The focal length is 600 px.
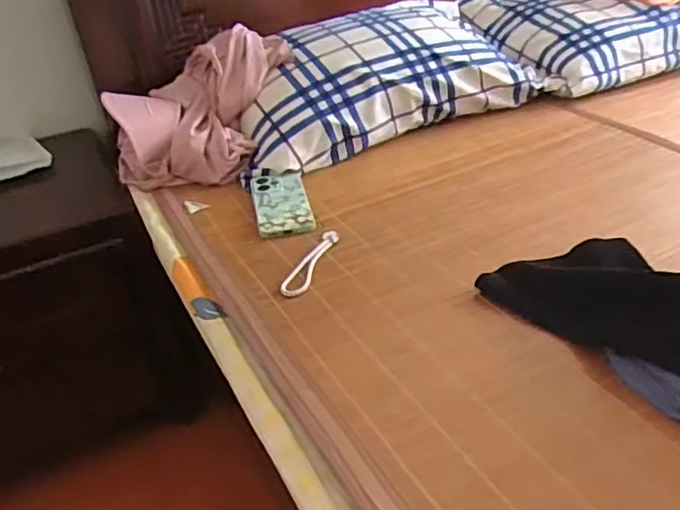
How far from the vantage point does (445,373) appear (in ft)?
1.88

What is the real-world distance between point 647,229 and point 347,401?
0.47m

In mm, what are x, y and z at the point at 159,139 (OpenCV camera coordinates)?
(-281, -180, 931)

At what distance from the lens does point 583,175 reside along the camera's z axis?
2.850ft

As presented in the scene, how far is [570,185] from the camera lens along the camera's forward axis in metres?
0.85

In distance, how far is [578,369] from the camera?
56.1cm

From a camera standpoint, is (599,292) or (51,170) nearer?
(599,292)

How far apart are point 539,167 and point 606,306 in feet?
1.03

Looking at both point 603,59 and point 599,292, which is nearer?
point 599,292

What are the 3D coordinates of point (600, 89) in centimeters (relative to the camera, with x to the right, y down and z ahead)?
(48.6, -30.9, 111.4)

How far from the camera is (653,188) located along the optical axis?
2.726 ft

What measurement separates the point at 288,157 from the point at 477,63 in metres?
0.39

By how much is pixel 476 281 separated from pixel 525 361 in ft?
0.40

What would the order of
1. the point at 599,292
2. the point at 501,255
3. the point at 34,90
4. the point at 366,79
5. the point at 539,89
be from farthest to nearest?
the point at 34,90
the point at 539,89
the point at 366,79
the point at 501,255
the point at 599,292

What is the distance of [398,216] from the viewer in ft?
2.65

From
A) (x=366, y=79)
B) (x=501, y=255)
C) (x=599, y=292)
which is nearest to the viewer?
(x=599, y=292)

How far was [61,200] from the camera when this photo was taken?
109.8 centimetres

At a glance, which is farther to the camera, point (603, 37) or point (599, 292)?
point (603, 37)

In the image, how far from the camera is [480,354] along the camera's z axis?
23.36 inches

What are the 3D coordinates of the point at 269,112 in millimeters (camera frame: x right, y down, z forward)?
(-115, -231, 971)

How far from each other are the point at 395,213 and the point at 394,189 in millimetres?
84

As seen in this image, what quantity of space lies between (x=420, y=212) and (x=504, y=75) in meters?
0.41

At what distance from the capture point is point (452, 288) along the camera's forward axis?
68.3cm
